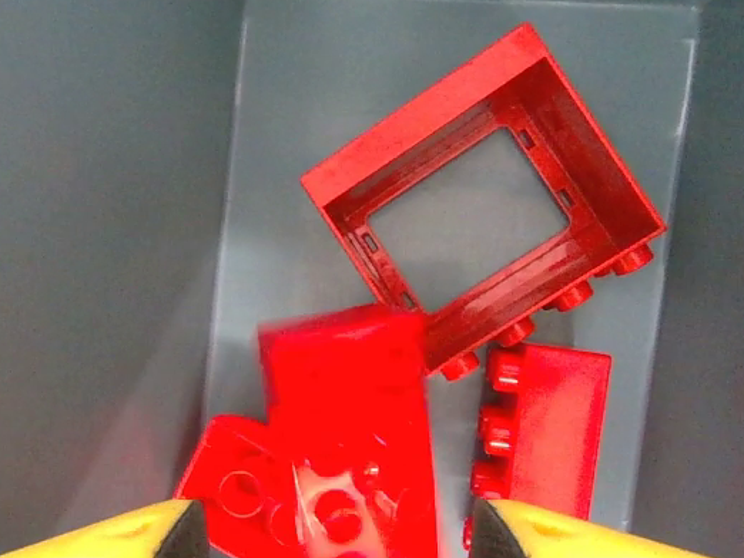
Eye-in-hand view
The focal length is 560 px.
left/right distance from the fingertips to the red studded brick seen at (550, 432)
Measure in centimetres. right: 5.0 cm
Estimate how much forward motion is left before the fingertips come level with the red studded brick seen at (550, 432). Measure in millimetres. about 37 mm
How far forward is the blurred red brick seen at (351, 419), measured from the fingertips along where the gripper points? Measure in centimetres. about 3.1 cm
